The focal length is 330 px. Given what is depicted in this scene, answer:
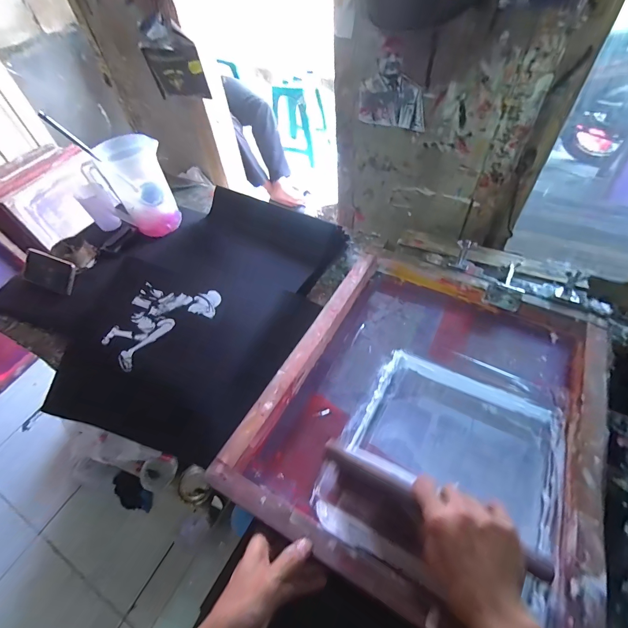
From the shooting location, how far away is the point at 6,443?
4.303 feet

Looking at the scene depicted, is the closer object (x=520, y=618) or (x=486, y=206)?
(x=520, y=618)

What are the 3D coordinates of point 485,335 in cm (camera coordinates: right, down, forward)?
(32.2, 4.0, 61.8)

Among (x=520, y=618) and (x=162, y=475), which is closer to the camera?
(x=520, y=618)

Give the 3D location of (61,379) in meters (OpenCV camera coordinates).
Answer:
(-0.503, 0.130, 0.655)

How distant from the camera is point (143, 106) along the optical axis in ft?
3.322

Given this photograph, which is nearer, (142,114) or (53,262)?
(53,262)

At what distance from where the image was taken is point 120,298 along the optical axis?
2.269 feet

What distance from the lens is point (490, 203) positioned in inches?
28.33

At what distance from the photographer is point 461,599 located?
29.2 cm

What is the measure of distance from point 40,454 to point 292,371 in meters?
1.320

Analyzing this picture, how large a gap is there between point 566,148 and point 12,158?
3124mm

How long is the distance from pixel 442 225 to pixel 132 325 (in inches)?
29.52

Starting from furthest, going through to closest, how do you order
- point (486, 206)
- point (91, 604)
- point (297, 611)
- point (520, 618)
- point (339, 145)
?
point (91, 604) → point (339, 145) → point (486, 206) → point (297, 611) → point (520, 618)

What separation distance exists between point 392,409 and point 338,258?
391mm

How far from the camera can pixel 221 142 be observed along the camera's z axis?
102.6 centimetres

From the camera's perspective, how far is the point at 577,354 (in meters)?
0.565

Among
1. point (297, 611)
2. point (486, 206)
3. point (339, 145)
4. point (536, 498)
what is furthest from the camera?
point (339, 145)

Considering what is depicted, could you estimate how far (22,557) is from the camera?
1078 millimetres

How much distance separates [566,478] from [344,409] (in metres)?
0.311

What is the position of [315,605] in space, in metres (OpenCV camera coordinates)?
(0.002, 0.438, 0.495)

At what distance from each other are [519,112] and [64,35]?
205.5cm

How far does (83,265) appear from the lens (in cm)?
84.7
